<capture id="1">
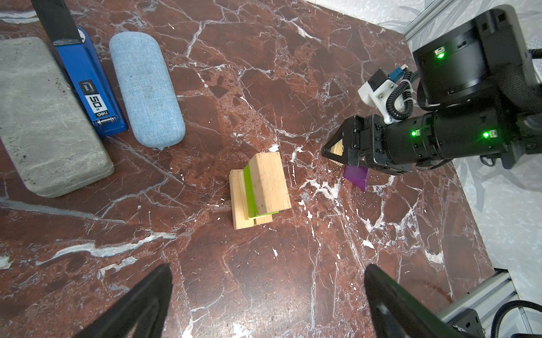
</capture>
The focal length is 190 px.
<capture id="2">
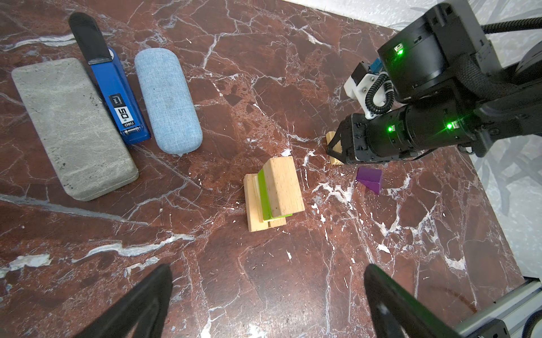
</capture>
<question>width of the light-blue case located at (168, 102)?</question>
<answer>Close to 0.058 m.</answer>
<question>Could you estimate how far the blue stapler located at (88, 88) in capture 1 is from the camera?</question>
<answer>It's roughly 0.214 m from the lens.</answer>
